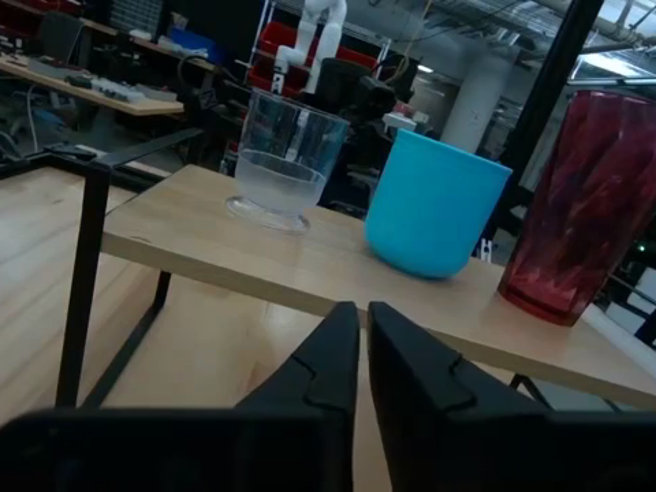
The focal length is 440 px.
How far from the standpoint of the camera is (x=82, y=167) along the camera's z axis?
2.333 feet

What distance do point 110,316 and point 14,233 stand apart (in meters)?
0.174

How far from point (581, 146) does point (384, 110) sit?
358mm

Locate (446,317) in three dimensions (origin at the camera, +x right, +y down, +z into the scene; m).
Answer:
(0.072, 0.044, 0.270)

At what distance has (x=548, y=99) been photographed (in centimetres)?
67.4

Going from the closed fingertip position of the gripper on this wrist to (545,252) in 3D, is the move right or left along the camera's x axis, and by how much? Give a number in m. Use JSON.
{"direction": "right", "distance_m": 0.160}

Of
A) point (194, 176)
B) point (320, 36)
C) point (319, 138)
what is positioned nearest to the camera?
point (319, 138)

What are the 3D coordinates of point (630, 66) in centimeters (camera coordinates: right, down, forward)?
(304.4, -180.8, 441.4)

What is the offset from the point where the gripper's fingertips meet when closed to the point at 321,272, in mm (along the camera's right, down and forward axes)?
(-14, -4, 159)

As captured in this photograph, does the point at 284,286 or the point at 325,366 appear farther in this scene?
the point at 284,286

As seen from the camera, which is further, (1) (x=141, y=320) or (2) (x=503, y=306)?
(1) (x=141, y=320)

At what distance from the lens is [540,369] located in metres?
0.264

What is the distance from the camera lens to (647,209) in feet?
1.006

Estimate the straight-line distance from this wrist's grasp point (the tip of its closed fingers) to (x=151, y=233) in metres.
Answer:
0.173

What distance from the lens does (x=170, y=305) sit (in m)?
0.432

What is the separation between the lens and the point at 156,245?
0.761 feet

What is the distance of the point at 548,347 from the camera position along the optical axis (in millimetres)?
287

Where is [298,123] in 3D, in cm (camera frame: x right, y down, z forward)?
(-2.1, -8.6, 31.3)

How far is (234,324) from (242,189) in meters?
0.161

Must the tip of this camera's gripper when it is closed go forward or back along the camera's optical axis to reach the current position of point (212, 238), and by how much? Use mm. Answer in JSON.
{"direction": "forward", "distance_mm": 152}

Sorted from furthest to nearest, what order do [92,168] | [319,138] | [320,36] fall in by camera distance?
[320,36] > [319,138] > [92,168]

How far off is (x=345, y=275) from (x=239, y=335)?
191 mm

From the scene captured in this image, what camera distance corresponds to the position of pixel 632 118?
0.292 meters

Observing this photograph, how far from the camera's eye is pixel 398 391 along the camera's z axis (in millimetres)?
81

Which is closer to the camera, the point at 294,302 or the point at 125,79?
the point at 294,302

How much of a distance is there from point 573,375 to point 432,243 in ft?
0.397

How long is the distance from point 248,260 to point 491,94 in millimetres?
4634
